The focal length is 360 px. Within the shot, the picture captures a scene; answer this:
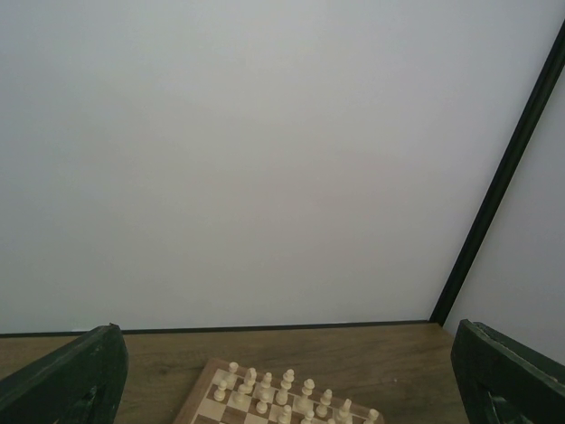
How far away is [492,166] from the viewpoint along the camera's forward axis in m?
0.89

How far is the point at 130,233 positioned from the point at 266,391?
32.9 cm

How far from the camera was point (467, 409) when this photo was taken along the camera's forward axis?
0.284ft

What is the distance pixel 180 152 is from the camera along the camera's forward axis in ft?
1.87

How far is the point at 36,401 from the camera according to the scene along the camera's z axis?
6.3 cm

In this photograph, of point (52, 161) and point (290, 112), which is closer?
point (52, 161)

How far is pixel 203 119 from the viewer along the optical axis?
1.861 feet

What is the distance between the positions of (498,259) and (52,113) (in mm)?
985

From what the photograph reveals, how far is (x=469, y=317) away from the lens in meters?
0.93

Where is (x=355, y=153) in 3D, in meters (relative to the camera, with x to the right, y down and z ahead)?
(0.146, -0.117, 0.706)

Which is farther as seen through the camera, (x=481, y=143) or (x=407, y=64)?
(x=481, y=143)

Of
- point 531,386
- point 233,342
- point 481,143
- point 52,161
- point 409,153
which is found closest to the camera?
point 531,386

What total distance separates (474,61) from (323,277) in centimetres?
56.6

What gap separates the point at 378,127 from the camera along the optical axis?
2.311ft

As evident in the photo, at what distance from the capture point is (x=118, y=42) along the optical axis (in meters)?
0.49

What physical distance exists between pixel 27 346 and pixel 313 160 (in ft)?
1.81

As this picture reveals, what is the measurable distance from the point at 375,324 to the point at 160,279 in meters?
0.56

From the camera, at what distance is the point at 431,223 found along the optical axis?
0.87 meters

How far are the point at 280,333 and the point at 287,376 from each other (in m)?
0.22

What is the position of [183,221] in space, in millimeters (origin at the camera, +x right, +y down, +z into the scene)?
(-170, 16, 615)

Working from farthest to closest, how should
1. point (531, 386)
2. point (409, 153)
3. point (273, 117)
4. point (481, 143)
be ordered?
point (481, 143), point (409, 153), point (273, 117), point (531, 386)

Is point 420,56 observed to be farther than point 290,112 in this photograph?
Yes

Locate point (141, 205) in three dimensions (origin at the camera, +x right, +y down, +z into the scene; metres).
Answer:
(-0.229, -0.010, 0.576)
